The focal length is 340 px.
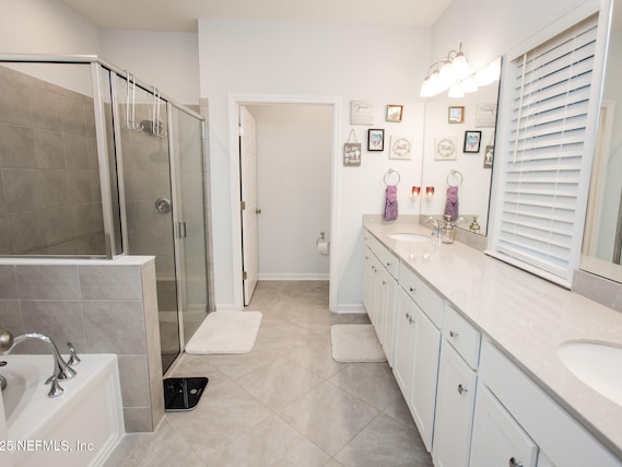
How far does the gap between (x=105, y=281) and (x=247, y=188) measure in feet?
6.02

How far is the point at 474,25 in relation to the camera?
2.19 meters

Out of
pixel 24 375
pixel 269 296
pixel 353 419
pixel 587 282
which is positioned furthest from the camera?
pixel 269 296

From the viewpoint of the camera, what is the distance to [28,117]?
7.57 ft

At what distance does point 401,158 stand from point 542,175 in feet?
5.36

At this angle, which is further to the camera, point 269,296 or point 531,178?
point 269,296

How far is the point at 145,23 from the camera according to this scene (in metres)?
3.07

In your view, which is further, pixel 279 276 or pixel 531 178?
pixel 279 276

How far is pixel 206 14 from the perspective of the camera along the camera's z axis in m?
2.85

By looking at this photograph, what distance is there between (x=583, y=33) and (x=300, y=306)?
2945mm

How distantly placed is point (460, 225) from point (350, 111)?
4.70ft

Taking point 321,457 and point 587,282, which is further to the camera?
point 321,457

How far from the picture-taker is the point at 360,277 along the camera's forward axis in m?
3.31

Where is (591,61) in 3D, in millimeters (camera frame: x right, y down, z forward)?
(1098, -670, 1272)

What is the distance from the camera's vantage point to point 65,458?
1.39m

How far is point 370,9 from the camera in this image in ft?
8.77

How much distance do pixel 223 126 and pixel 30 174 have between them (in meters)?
1.45

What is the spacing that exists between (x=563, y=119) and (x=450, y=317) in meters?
1.00

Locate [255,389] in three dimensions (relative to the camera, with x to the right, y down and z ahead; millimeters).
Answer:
(-352, 994, 2146)

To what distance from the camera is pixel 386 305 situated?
7.48ft

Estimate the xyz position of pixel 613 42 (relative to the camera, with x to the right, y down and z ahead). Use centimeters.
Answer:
(110, -69, 118)

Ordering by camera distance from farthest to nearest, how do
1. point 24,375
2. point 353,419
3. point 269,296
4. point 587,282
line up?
1. point 269,296
2. point 353,419
3. point 24,375
4. point 587,282

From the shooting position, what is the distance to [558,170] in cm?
145
